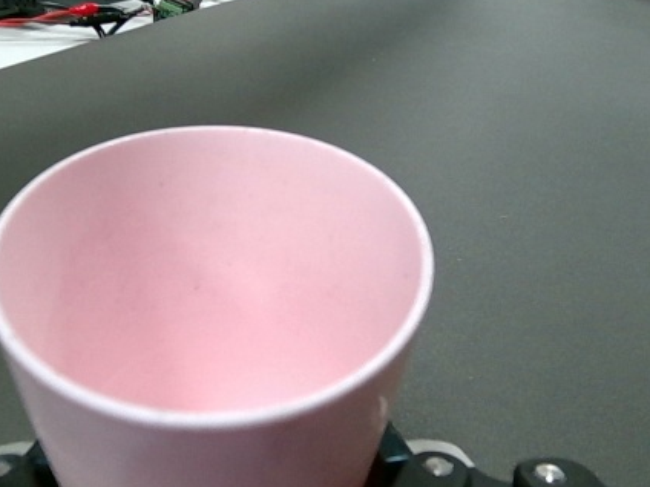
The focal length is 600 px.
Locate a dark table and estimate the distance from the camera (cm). <535, 140>, 37 centimeters
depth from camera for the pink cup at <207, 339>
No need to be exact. About 14 centimeters.
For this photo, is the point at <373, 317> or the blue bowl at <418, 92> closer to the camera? Not found.
